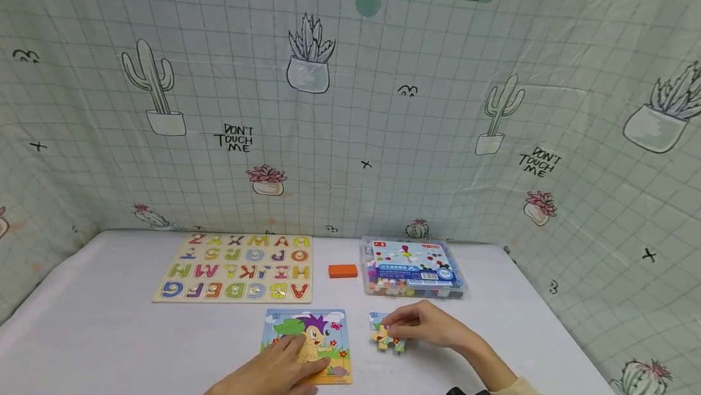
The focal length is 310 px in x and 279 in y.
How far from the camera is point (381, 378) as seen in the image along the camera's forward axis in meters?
0.488

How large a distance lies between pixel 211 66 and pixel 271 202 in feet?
1.042

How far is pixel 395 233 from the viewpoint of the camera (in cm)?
78.6

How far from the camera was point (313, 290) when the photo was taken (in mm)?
628

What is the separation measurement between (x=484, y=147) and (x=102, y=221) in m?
0.849

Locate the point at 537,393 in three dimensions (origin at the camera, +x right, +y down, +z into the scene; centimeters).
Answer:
(23.5, 27.5, 39.6)

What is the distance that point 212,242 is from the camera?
0.706 metres

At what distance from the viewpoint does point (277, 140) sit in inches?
23.80

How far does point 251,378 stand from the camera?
37.1cm

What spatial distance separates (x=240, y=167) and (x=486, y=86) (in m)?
0.489

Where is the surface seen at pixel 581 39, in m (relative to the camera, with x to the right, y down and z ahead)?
(0.374, -0.284, 0.545)

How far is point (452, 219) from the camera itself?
2.474 feet

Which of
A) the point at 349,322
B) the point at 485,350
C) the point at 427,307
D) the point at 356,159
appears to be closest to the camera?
the point at 485,350

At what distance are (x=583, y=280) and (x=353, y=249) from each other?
455 mm

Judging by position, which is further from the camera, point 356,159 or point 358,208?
point 358,208

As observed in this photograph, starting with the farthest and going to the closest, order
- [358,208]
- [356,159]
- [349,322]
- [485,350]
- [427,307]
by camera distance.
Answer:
[358,208], [356,159], [349,322], [427,307], [485,350]

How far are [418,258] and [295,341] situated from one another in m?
0.337

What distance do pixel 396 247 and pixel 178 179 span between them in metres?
0.492

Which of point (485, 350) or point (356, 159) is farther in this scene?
point (356, 159)

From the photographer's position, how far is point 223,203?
2.196 ft

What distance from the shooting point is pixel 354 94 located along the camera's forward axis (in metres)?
0.564

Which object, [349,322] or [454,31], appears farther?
[349,322]

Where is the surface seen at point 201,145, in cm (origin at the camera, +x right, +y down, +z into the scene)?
(-27.8, -10.7, 58.0)
